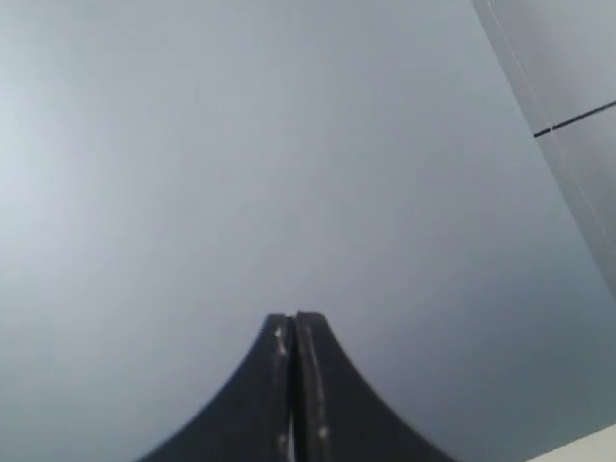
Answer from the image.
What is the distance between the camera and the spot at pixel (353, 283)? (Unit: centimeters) It's about 89.6 centimeters away.
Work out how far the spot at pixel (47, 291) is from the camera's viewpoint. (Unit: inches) 34.1 inches, roughly.
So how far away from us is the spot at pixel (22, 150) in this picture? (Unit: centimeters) 86.3 centimeters.
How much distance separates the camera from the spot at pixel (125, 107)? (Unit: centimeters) Roughly 87.7 centimeters.
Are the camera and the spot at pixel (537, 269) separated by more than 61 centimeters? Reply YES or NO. YES
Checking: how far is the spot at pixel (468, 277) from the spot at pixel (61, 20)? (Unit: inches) My estimate is 33.2 inches.
